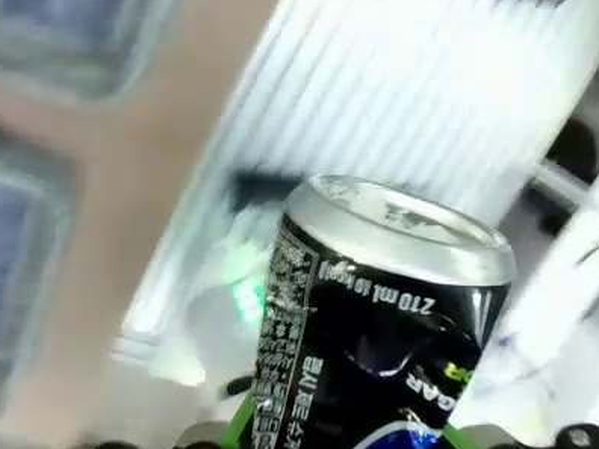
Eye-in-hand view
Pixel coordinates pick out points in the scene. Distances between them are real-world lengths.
1. How far is point [304, 59] located from point [276, 408]?
595mm
2. How far is point [27, 431] located from point [394, 448]?
656mm
3. How far is point [307, 150] located from point [481, 194]?
295mm
4. camera to point [27, 431] distance pls
604mm
5. Who is nearer to the camera, point [481, 194] or point [304, 59]?
point [304, 59]
